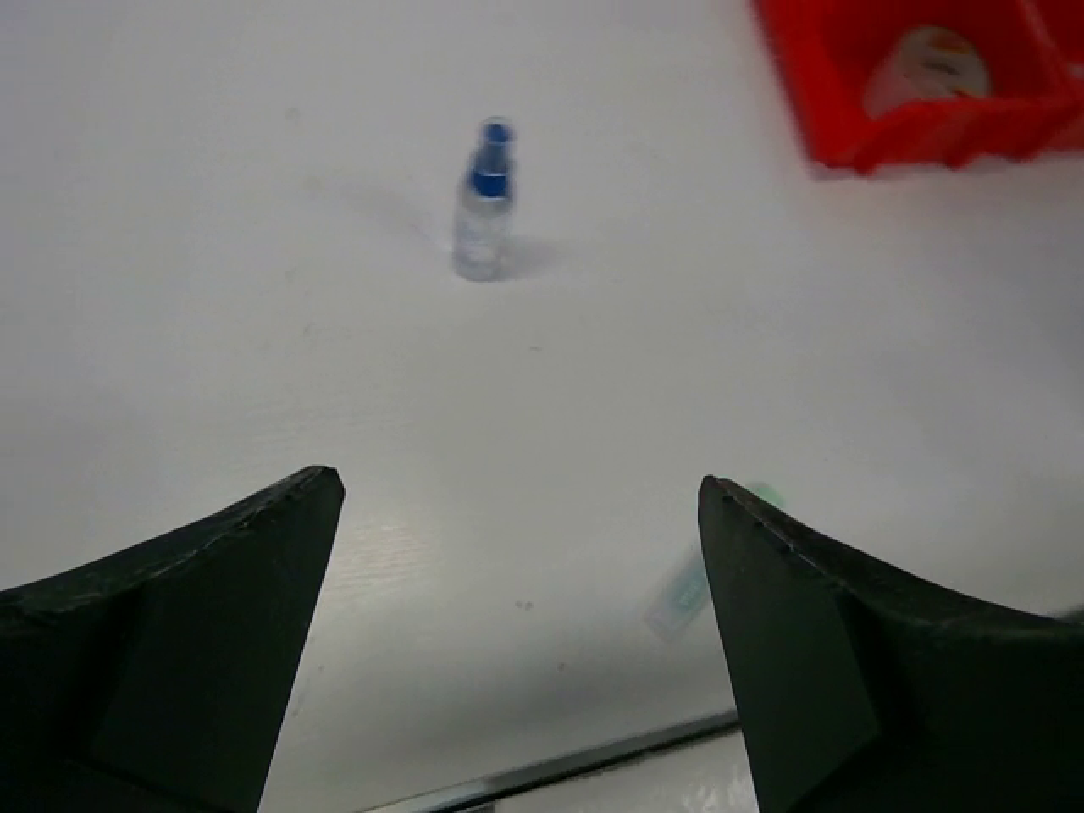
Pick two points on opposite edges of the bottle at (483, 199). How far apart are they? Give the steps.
Physical size ≈ 2.9 cm
Opposite edges: (460, 197), (512, 202)
Size in the image = √((512 - 460)² + (202 - 197)²) = 52 px
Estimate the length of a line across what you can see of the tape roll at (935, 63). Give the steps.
Physical size ≈ 9.1 cm
Opposite edges: (872, 76), (981, 57)
Size in the image = √((981 - 872)² + (76 - 57)²) = 111 px
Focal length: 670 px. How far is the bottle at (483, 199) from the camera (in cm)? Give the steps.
Depth = focal length × physical size / size in the image = 670 × 2.9 / 52 = 37.4 cm
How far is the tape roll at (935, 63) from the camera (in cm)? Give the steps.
Depth = focal length × physical size / size in the image = 670 × 9.1 / 111 = 54.9 cm
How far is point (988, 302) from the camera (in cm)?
51.1
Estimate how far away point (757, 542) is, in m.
0.108
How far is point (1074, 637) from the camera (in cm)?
4.5
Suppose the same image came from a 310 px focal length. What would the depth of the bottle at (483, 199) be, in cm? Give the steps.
Depth = focal length × physical size / size in the image = 310 × 2.9 / 52 = 17.3 cm
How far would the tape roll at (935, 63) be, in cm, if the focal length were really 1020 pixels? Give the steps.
Depth = focal length × physical size / size in the image = 1020 × 9.1 / 111 = 83.6 cm
